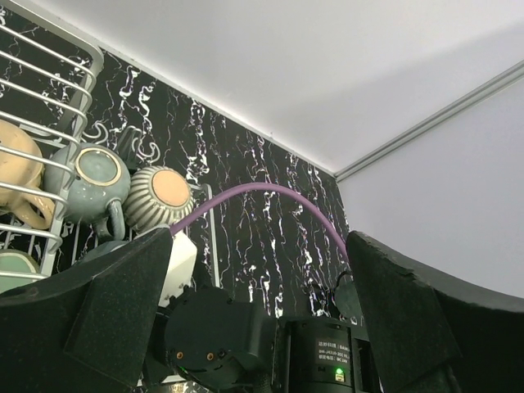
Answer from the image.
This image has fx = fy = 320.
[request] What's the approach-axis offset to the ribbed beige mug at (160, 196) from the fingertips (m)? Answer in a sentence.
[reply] Measured along the approach axis, the fingertips are short of the ribbed beige mug at (160, 196) by 0.202 m.
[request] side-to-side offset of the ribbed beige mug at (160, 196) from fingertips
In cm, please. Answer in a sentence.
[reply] The sideways correction needed to align the end effector with the ribbed beige mug at (160, 196) is 14.0 cm left.
